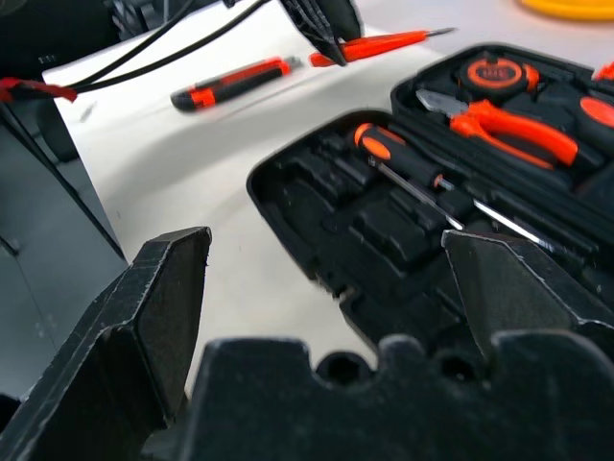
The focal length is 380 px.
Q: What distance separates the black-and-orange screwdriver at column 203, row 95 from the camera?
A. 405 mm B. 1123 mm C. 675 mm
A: A
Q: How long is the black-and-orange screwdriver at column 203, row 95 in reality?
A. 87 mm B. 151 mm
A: B
